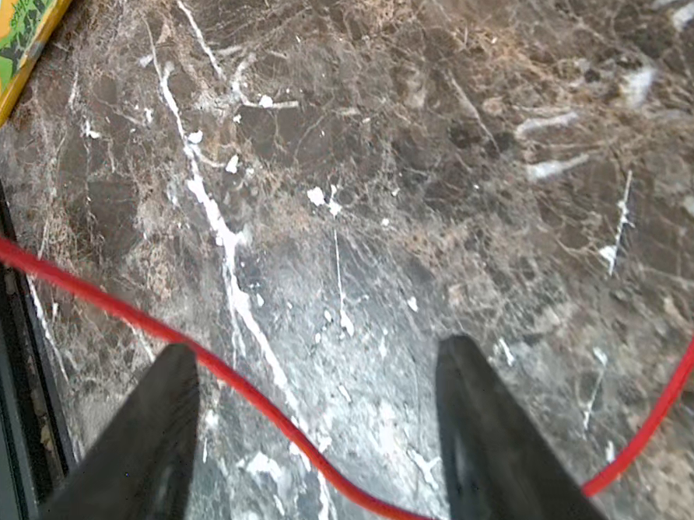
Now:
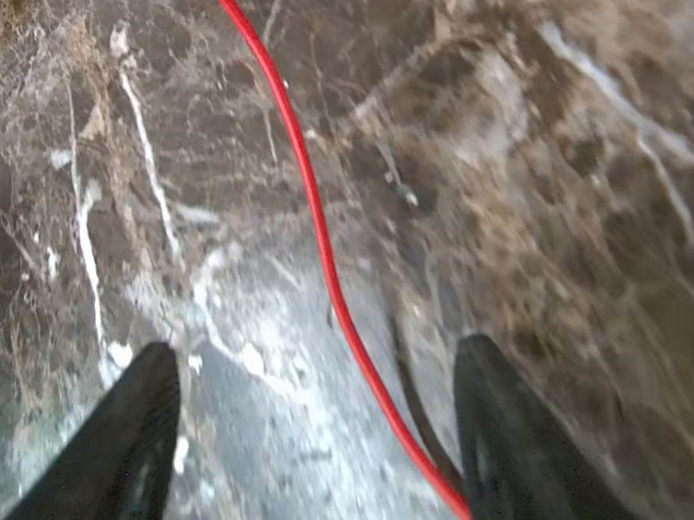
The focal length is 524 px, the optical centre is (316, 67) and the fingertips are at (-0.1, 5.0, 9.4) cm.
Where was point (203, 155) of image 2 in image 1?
[229, 20]
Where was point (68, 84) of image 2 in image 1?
[145, 20]
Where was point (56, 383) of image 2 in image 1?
[159, 172]
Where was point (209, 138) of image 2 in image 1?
[232, 11]
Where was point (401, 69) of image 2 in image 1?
out of view
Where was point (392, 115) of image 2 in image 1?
out of view
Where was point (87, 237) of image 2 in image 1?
[168, 91]
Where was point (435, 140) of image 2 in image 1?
out of view
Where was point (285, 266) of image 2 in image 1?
[278, 51]
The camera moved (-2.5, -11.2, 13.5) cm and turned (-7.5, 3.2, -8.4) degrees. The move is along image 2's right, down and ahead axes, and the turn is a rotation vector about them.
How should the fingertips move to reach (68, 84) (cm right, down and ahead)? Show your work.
In image 1: (145, 20)
Lens distortion: small
Without the rotation = (145, 20) rotated by (7.5, -3.2, 8.4) degrees = (122, -80)
Parallax in y = -80 - 84 = -164 px
Pixels from centre = -80 - 67 = -147 px
Depth = (focal length * move down - pixels from centre * move ahead) / parallax = (524 * (-11.2) - (-147) * 13.5) / (-164) = (-5868.8 - (-1984.5)) / (-164) = -3884.3 / (-164) = 23.7 cm
Right of the camera = (x - centre x) * depth / focal length = (68 - 316) * 23.7 / 524 = -11.2 cm
Down from the camera = (y - centre y) * depth / focal length = (84 - 67) * 23.7 / 524 = 0.8 cm
Offset = (right, down, depth) - fingertips = (-11.2, 0.8, 23.7) - (-0.1, 5.0, 9.4) = (-11.1, -4.2, 14.3) cm
Between the fingers? no
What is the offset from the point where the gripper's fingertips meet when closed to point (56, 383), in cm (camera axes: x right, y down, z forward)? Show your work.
In image 1: (159, 172)
Lens distortion: small
Without the rotation = (159, 172) rotated by (7.5, -3.2, 8.4) degrees = (120, 77)
Parallax in y = 77 - 383 = -306 px
Pixels from centre = 77 - 67 = 10 px
Depth = (focal length * move down - pixels from centre * move ahead) / parallax = (524 * (-11.2) - 10 * 13.5) / (-306) = (-5868.8 - 135) / (-306) = -6003.8 / (-306) = 19.6 cm
Right of the camera ~ -9.8 cm
Down from the camera ~ 11.1 cm
Offset = (right, down, depth) - fingertips = (-9.8, 11.1, 19.6) - (-0.1, 5.0, 9.4) = (-9.7, 6.1, 10.2) cm
Between the fingers? no
